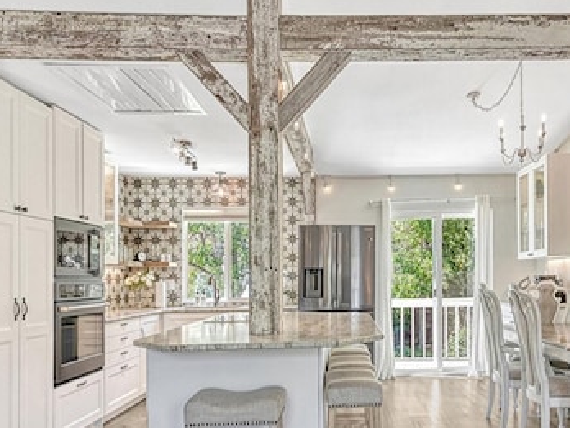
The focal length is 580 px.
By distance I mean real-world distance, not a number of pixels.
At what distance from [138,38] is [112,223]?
10.5ft

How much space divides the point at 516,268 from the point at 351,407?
4.47m

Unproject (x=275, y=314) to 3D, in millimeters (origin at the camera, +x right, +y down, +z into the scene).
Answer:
(-41, 524, 3029)

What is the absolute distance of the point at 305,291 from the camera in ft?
21.0

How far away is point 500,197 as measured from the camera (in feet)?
21.8

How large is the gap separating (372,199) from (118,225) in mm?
2833

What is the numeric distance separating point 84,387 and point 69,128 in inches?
73.6

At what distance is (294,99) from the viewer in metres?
3.16

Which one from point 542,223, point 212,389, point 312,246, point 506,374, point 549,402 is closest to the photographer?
point 212,389

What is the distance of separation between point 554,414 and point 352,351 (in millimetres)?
1942

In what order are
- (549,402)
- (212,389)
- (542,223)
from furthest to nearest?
(542,223) > (549,402) > (212,389)

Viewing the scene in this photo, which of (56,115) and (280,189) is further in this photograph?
(56,115)

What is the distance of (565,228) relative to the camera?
518 centimetres

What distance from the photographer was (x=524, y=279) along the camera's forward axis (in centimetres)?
600

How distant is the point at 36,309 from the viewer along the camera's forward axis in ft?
12.8

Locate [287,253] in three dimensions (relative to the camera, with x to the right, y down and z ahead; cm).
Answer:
(5, 48, 696)

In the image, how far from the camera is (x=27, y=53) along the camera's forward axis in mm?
3344

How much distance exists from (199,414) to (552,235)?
13.1ft

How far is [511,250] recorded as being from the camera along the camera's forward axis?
21.5 feet

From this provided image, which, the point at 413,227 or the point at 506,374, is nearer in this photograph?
the point at 506,374

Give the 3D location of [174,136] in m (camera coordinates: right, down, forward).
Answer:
(-0.97, -0.67, 5.53)

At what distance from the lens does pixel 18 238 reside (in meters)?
3.78
